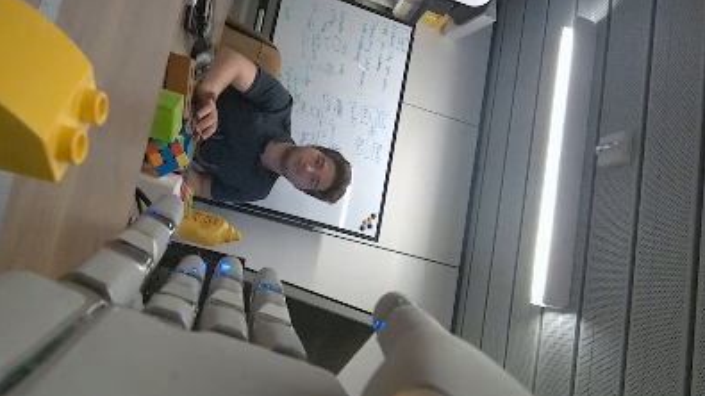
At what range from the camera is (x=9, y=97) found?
0.285 ft

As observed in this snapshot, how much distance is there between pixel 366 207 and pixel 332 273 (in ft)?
1.424

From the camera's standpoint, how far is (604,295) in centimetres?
162.9

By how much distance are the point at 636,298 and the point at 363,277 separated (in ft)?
4.111

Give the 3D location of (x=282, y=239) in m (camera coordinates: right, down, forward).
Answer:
(-0.411, 0.228, 2.238)

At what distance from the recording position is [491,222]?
238.4 cm

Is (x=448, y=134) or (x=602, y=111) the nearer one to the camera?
(x=602, y=111)

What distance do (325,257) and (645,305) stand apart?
1.420 m

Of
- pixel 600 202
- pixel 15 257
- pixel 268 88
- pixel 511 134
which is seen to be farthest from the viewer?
pixel 511 134

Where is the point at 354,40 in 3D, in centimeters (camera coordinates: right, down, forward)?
(-0.9, -79.2, 228.1)

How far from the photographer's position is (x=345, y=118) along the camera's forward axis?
2.188 meters

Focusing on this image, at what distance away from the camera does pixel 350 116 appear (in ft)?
7.212

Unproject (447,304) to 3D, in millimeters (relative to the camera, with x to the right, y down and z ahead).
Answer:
(563, 609, 2463)

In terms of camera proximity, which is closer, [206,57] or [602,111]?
[206,57]

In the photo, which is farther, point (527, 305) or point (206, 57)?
point (527, 305)

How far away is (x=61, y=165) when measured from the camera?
0.103 m

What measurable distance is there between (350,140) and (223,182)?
842 millimetres

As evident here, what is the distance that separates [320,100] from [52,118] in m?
2.119

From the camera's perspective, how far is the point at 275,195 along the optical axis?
6.578 ft

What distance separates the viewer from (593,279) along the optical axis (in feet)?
5.565

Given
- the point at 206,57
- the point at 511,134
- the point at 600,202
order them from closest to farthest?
the point at 206,57 < the point at 600,202 < the point at 511,134

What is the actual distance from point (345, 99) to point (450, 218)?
0.958 metres

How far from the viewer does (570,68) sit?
6.528ft
